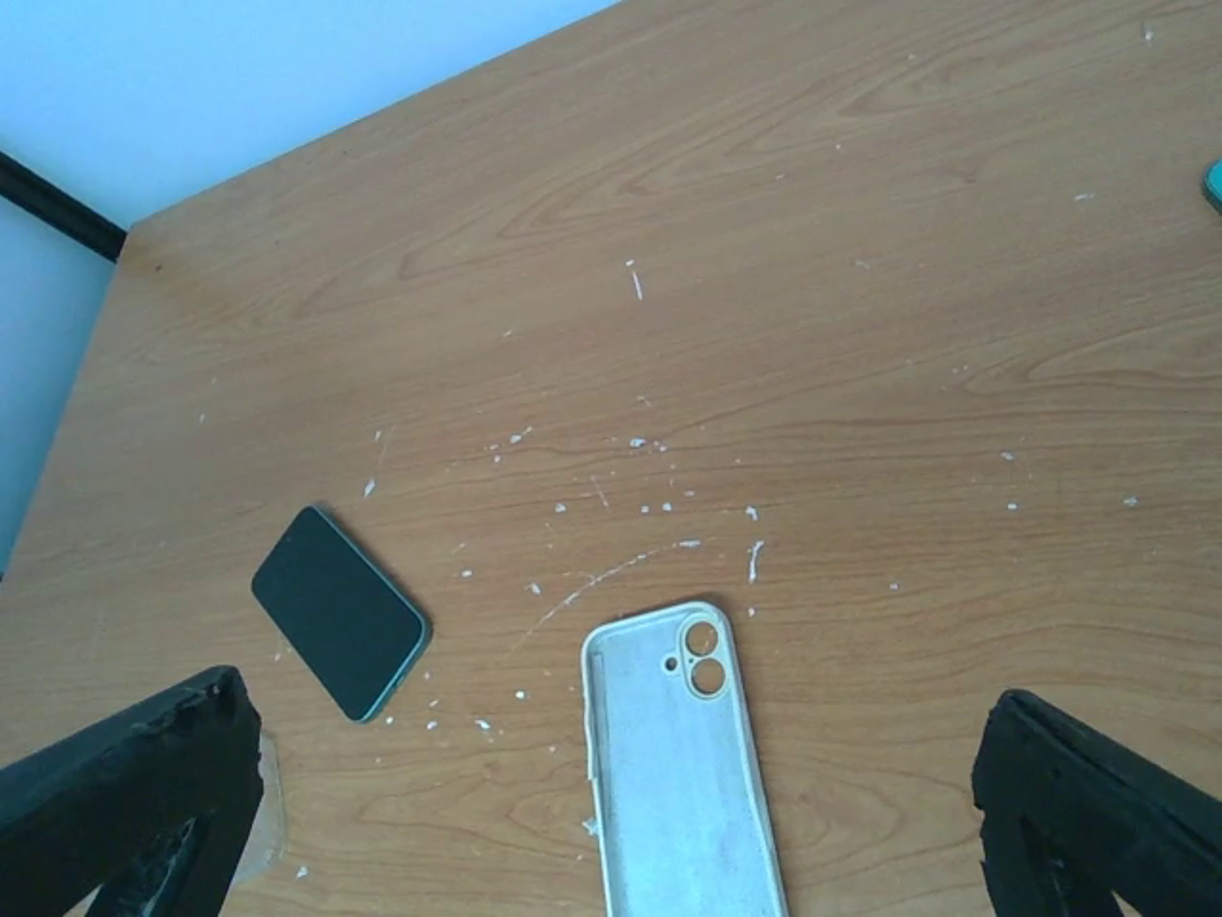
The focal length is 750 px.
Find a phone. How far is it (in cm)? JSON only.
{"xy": [350, 621], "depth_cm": 44.5}
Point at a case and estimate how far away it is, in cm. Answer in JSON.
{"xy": [680, 807], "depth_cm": 32.6}
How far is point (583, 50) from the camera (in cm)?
57.2
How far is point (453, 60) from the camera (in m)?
0.63
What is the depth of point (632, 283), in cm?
45.9
